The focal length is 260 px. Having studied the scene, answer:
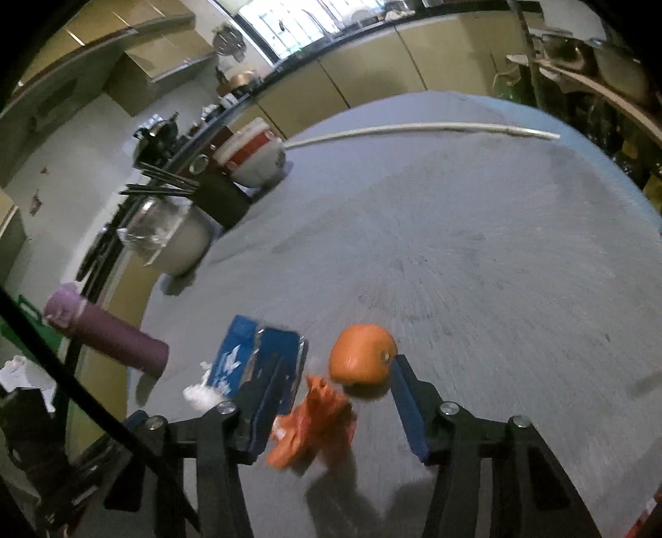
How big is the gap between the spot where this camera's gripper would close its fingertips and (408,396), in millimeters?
49

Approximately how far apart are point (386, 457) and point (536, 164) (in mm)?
281

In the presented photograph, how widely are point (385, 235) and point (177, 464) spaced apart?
0.219 meters

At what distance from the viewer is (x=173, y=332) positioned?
1.177 feet

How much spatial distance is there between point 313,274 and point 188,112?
1.897 meters

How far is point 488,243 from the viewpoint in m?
0.163

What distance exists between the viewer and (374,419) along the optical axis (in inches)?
5.84

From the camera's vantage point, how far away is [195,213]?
15.55 inches

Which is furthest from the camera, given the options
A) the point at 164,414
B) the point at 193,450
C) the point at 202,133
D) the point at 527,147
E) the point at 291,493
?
the point at 202,133

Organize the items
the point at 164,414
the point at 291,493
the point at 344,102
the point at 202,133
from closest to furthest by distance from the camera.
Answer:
the point at 291,493
the point at 164,414
the point at 202,133
the point at 344,102

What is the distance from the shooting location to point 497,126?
0.208 metres

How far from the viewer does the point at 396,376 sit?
105 mm

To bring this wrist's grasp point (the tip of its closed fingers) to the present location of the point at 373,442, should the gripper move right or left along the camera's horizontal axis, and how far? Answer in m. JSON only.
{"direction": "right", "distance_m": 0.024}

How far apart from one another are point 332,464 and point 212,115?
71.49 inches

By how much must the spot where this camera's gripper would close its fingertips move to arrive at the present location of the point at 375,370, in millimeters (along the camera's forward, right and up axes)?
(10, 22, -8)

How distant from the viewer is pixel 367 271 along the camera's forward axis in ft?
0.694

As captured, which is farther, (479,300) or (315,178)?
(315,178)

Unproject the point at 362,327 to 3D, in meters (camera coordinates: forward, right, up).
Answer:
(0.156, 0.017, -0.022)

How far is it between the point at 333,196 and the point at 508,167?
0.669 ft

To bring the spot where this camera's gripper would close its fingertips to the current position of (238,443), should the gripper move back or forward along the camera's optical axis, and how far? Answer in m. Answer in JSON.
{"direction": "back", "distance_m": 0.063}

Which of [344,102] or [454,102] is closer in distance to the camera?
[454,102]

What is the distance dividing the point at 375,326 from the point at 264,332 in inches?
3.11

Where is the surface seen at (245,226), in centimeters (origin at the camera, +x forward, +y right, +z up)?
(38.8, -14.5, 10.6)

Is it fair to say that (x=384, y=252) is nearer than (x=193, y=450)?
No

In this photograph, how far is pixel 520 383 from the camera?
0.362 ft

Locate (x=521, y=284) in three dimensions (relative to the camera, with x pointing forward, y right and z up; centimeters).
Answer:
(13.6, 12.4, 0.5)

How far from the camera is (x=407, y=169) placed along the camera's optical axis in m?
0.252
